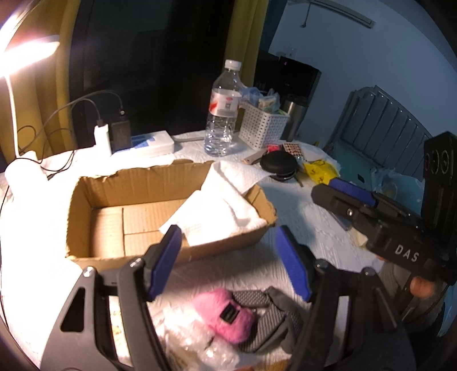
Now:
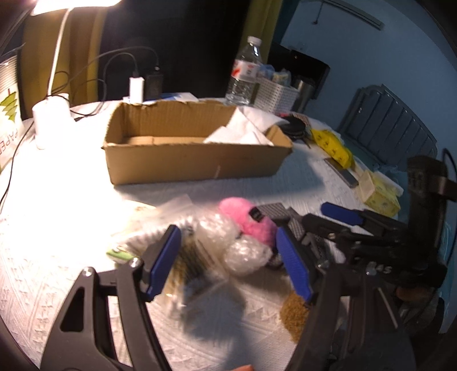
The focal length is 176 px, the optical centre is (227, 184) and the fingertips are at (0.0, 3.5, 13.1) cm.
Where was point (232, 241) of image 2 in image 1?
[202, 350]
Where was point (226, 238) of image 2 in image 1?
[198, 347]
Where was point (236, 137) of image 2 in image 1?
[212, 204]
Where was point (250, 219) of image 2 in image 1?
[222, 322]
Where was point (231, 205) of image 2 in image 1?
[202, 305]
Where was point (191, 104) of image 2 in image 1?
[156, 168]
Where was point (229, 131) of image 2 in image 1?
[203, 195]
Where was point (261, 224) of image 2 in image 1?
[234, 324]
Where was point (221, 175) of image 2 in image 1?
[195, 258]
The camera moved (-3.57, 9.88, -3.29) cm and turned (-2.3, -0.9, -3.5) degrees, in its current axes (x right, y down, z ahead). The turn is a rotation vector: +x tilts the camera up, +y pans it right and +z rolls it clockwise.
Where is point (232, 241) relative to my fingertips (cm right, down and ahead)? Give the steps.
Same point in image 1: (202, 350)
Lens distortion: too large to triangulate
Depth ≈ 14.5 cm
Right of the camera ≈ 0.5 cm
Down from the camera ≈ 4.9 cm
Offset = (right, down, depth) - fingertips = (0.5, 4.9, 14.5) - (0.0, 3.5, 13.1) = (0.5, 1.4, 1.4) cm
If I closed now, would that point be between the fingertips? maybe
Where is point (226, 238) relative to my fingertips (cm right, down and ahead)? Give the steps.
Same point in image 1: (198, 347)
Lens distortion: too large to triangulate
Depth ≈ 14.5 cm
Right of the camera ≈ 0.0 cm
Down from the camera ≈ 4.7 cm
Offset = (right, down, depth) - fingertips = (0.0, 4.7, 14.5) - (0.0, 3.5, 13.1) = (0.0, 1.2, 1.4) cm
If I closed now, would that point be between the fingertips? maybe
